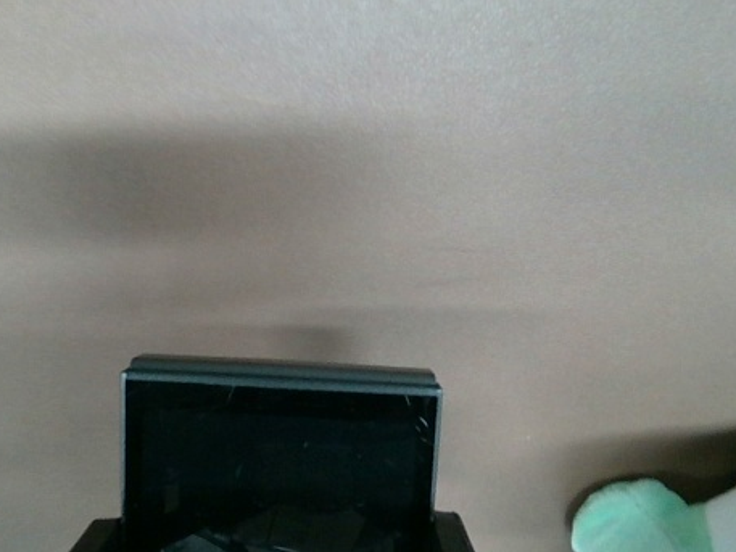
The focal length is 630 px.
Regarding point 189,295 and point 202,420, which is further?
point 189,295

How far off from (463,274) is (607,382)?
2.50 inches

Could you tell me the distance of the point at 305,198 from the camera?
18.4 centimetres

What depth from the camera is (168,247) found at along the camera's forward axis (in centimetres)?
18.3

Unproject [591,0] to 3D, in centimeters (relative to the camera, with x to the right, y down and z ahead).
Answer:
(6.1, -7.5, 17.9)

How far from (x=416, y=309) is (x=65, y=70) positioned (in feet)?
0.402

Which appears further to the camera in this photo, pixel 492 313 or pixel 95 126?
pixel 492 313

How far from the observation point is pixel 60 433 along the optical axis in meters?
0.194

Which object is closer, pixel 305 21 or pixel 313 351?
pixel 305 21

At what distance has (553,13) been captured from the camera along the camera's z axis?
0.587 feet

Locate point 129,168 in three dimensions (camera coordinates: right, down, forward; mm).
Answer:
(-68, -31, 175)

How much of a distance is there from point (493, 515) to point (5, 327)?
6.90 inches

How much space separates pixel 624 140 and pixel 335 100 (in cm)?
8.5

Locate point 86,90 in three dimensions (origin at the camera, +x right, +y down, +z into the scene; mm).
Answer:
(-78, -51, 169)

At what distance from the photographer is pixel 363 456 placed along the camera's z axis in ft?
0.460

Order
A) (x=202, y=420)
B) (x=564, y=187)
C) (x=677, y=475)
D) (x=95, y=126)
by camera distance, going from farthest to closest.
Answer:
(x=677, y=475), (x=564, y=187), (x=95, y=126), (x=202, y=420)

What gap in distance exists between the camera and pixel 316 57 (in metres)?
0.174

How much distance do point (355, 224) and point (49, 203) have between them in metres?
0.090

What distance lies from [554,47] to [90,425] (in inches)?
7.16

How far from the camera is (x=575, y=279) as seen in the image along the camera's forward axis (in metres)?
0.200

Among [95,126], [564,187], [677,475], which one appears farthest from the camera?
[677,475]

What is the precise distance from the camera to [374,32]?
0.175 metres

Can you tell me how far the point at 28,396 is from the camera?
0.621ft
